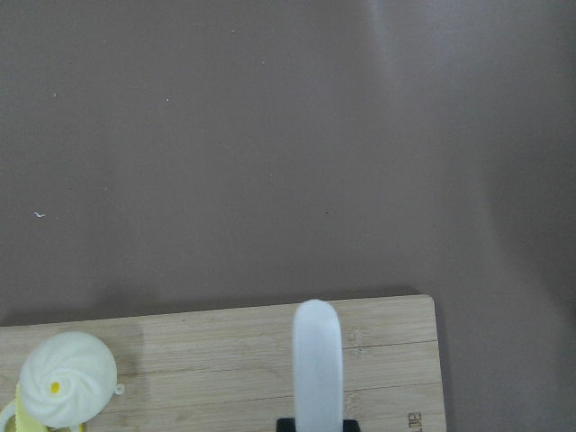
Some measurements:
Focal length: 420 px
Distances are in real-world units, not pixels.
How long would a straight line from the spot at pixel 459,365 to the spot at pixel 58,234 be? Answer in a sentence.
They're about 32.7 centimeters apart.
The spot at pixel 161,391 and the spot at pixel 447,122: which of them is farther from the lens? Tell me briefly.
Looks like the spot at pixel 447,122.
How far does the camera sit from the spot at pixel 58,234? Tell me briefly.
Maybe 31.6 centimeters.
The spot at pixel 459,365 is how far from the camera? Answer in a sentence.
The camera is 33.2 centimeters from the spot at pixel 459,365.
